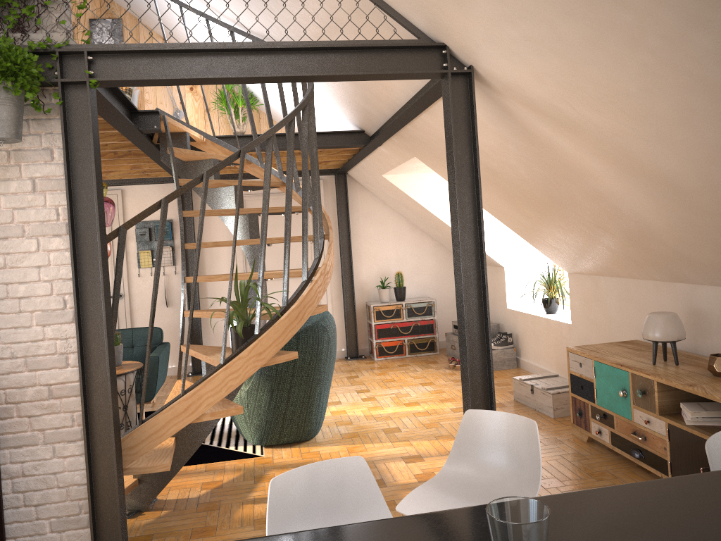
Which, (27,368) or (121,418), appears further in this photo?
(121,418)

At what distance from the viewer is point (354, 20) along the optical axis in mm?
3689

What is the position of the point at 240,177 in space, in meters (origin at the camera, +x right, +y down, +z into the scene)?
(-0.67, -0.37, 3.46)

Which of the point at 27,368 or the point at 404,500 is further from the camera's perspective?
the point at 27,368

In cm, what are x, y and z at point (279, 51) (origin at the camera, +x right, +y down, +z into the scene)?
(-41, -97, 315)

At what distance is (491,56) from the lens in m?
3.06

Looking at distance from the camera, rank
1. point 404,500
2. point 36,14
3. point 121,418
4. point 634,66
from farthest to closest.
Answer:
point 121,418 > point 36,14 > point 634,66 > point 404,500

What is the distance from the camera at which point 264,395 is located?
15.0 feet

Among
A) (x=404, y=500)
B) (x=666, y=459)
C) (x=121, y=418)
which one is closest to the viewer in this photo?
(x=404, y=500)

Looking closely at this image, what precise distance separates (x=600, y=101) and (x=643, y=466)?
223 cm

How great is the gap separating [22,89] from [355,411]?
376 centimetres

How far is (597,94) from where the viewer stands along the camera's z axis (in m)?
2.77

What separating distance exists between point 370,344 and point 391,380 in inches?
56.4

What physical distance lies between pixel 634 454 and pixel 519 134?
2025mm

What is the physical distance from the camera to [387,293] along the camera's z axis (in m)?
7.77

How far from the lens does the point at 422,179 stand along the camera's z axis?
690cm

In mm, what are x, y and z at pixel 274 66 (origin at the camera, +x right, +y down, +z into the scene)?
(-435, -895, 3148)

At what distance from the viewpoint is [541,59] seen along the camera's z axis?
9.20 ft

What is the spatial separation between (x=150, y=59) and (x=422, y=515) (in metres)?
2.54

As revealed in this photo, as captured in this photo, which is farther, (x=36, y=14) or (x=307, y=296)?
(x=307, y=296)

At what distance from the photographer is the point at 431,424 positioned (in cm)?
498

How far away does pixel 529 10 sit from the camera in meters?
2.54

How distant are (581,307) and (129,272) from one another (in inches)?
205
